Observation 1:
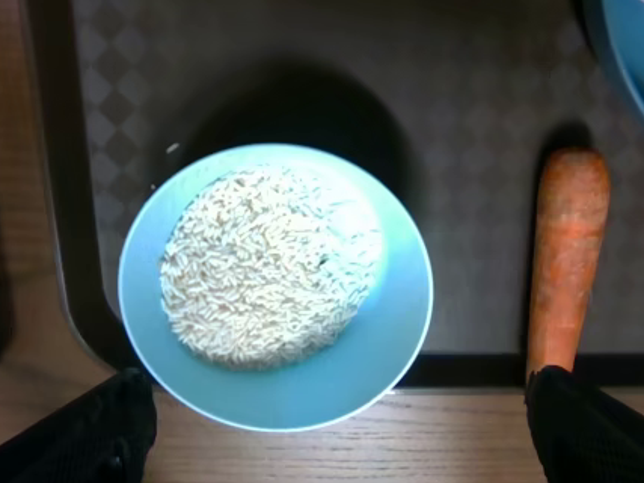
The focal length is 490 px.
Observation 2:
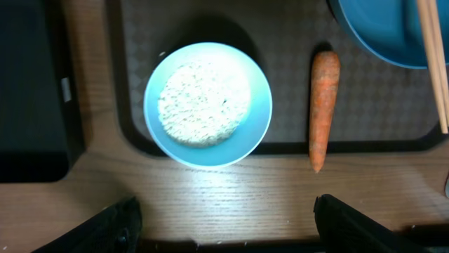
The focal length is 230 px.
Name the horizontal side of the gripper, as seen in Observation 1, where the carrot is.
right
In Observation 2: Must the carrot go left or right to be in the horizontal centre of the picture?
left
